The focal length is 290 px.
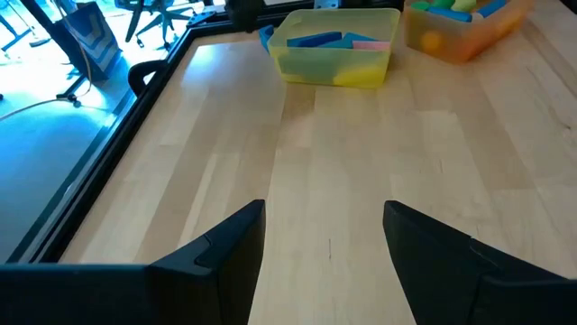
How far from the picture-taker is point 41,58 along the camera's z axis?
2.999 m

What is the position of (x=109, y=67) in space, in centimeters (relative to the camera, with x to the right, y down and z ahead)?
(-161.8, -87.4, 257.7)

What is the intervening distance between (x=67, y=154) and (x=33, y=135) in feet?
1.560

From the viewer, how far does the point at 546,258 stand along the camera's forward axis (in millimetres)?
249

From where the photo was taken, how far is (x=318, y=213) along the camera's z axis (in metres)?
0.316

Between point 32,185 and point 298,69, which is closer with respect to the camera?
point 298,69

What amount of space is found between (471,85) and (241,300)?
446mm

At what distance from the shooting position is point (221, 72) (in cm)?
54.1

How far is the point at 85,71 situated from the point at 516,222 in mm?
3060

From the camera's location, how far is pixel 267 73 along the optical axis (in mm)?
511

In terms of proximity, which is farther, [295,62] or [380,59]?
[295,62]

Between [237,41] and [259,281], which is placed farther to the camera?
[237,41]

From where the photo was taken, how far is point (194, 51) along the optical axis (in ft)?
2.013

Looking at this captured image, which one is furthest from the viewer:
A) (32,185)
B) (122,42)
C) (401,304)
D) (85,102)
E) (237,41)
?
(122,42)

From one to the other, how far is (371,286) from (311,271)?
0.056 meters

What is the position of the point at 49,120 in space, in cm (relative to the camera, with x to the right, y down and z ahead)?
(-187.6, -34.8, 223.9)

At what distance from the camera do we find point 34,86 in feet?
8.655

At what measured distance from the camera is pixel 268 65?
52.9 centimetres

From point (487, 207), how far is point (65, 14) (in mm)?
2953

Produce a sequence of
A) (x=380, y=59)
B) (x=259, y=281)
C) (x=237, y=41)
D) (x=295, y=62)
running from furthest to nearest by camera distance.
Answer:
1. (x=237, y=41)
2. (x=295, y=62)
3. (x=380, y=59)
4. (x=259, y=281)

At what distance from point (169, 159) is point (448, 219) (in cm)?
35.7

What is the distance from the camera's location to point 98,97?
7.726ft

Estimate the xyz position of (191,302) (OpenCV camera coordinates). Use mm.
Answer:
(-17, 23, 49)
